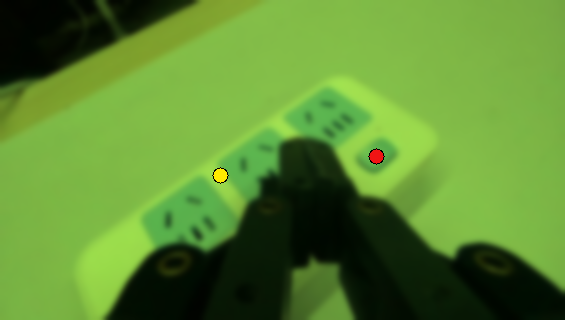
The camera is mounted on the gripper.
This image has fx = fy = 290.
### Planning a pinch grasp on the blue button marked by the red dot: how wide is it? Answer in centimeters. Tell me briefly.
Approximately 1.2 cm.

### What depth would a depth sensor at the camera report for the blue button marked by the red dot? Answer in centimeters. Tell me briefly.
Depth: 13.1 cm.

